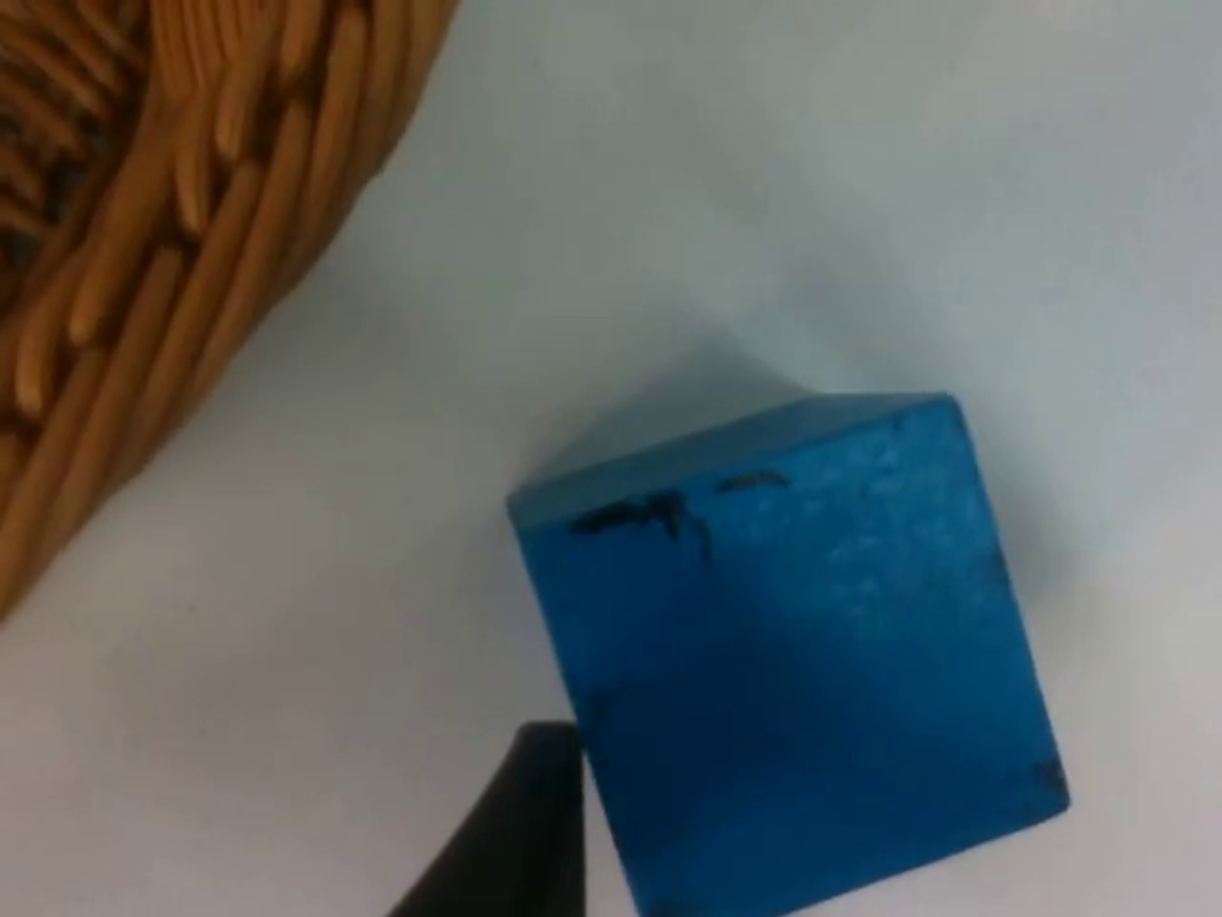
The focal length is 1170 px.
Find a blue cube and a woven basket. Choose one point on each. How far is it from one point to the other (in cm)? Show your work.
Blue cube: at (791, 661), depth ≈ 12.6 cm
Woven basket: at (172, 247), depth ≈ 10.3 cm
Gap across the image ≈ 7.0 cm
Depth gap = 12.6 - 10.3 = 2.3 cm
Distance = sqrt(gap across the image^2 + depth gap^2) = sqrt(7.0^2 + 2.3^2) = 7.4 cm
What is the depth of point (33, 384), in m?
0.102
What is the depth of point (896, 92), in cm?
17.3
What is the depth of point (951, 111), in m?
0.175
